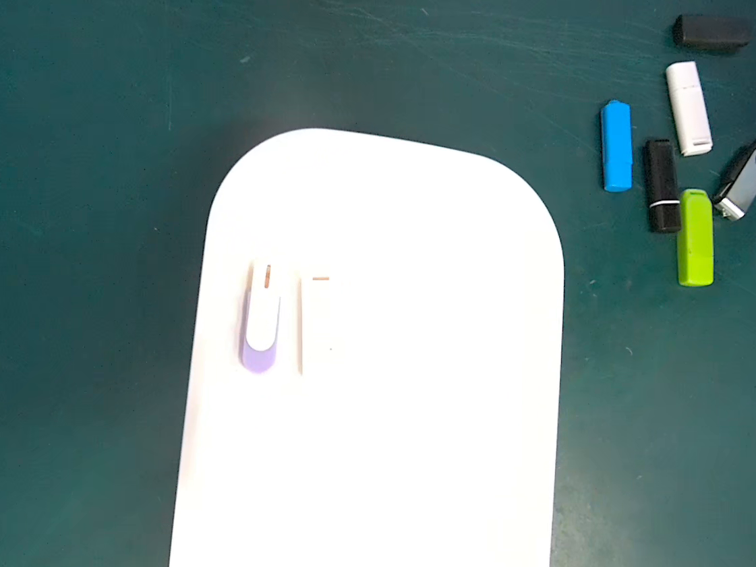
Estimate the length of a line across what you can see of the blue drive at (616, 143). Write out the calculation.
Physical size ≈ 5.4 cm
Endpoints: (615, 100), (619, 190)
Size in the image = √((619 − 615)² + (190 − 100)²) = 90 px
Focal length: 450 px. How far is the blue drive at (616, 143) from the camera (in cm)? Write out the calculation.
Depth = focal length × physical size ÷ size in the image = 450 × 5.4 ÷ 90 = 27.0 cm
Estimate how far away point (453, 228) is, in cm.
25.3
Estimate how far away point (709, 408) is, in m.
0.289
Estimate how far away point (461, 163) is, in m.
0.207
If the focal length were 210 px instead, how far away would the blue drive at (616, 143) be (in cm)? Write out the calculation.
Depth = focal length × physical size ÷ size in the image = 210 × 5.4 ÷ 90 = 12.6 cm
